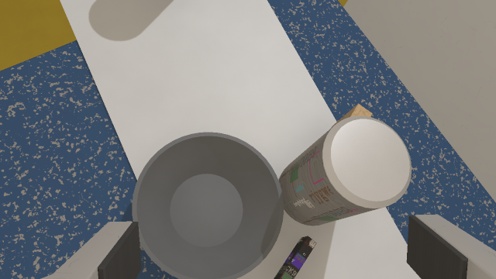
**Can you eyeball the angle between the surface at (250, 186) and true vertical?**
39 degrees

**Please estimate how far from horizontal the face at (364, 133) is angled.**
0 degrees

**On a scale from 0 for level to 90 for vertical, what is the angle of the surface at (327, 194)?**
90 degrees

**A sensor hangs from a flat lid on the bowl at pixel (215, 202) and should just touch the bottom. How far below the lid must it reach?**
0.03 m

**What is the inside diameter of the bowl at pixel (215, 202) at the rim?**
0.12 m

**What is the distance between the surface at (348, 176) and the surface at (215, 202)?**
0.14 m

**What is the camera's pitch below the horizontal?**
68 degrees

